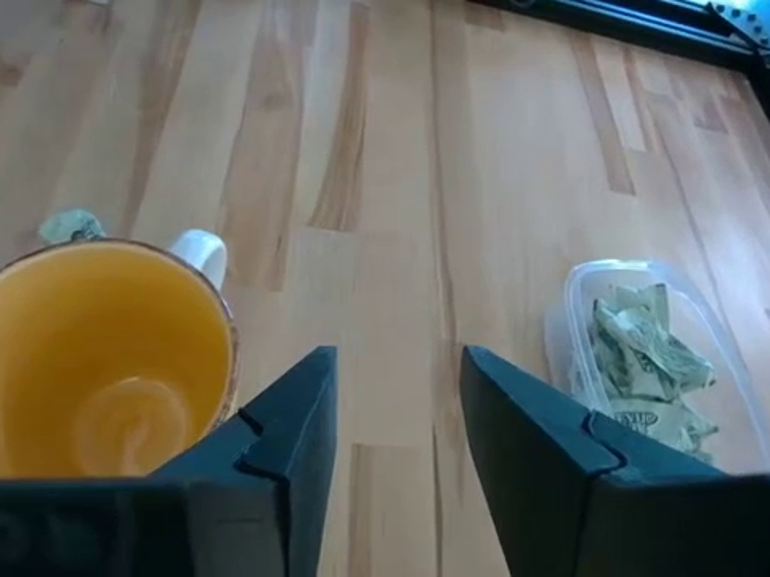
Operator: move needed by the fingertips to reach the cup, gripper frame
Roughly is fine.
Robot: 128 mm left, 56 mm down, 95 mm forward.
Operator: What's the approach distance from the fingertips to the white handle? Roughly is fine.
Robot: 101 mm.
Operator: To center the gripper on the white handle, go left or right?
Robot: Left.
